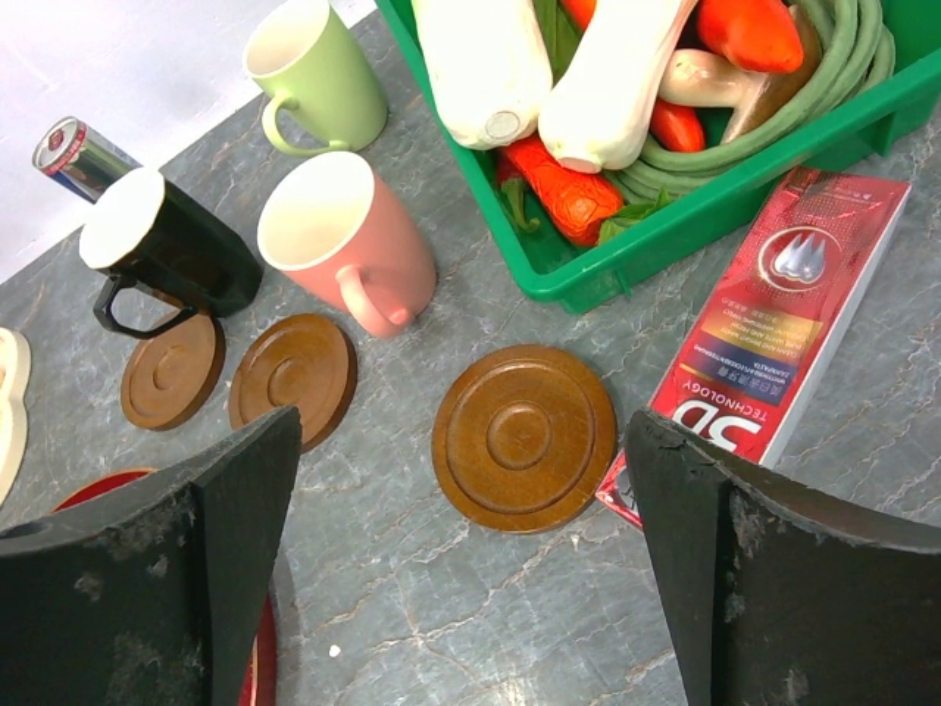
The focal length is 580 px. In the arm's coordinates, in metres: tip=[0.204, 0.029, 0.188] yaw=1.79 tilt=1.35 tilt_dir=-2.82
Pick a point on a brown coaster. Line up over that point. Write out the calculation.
Brown coaster: at (524, 440)
Where the gripper would land: (612, 523)
Gap right in the image ≈ -0.042 m
Gap up in the image ≈ 0.048 m
Image right, in the arm's axes = (cos(yaw), sin(yaw)) = (cos(1.79), sin(1.79)) = (-0.217, 0.976)
Image up, in the arm's axes = (-sin(yaw), cos(yaw)) = (-0.976, -0.217)
Move = gap right × image right + gap up × image up = -0.042 × (-0.217, 0.976) + 0.048 × (-0.976, -0.217) = (-0.038, -0.051) m
Goal = tip + move = (0.204, 0.029) + (-0.038, -0.051) = (0.166, -0.022) m
Length of the move = √((-0.038)² + (-0.051)²) = 0.064 m
Lined up before moving (within 0.02 m)? 0.064 ≥ 0.02, so no
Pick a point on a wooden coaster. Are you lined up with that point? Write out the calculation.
Wooden coaster: at (171, 374)
Where the gripper would land: (612, 523)
Gap right in the image ≈ -0.351 m
Gap up in the image ≈ 0.150 m
Image right, in the arm's axes = (cos(yaw), sin(yaw)) = (cos(1.79), sin(1.79)) = (-0.217, 0.976)
Image up, in the arm's axes = (-sin(yaw), cos(yaw)) = (-0.976, -0.217)
Move = gap right × image right + gap up × image up = -0.351 × (-0.217, 0.976) + 0.150 × (-0.976, -0.217) = (-0.070, -0.375) m
Goal = tip + move = (0.204, 0.029) + (-0.070, -0.375) = (0.134, -0.346) m
Length of the move = √((-0.070)² + (-0.375)²) = 0.381 m
Lined up (within 0.02 m)? 0.381 ≥ 0.02, so no
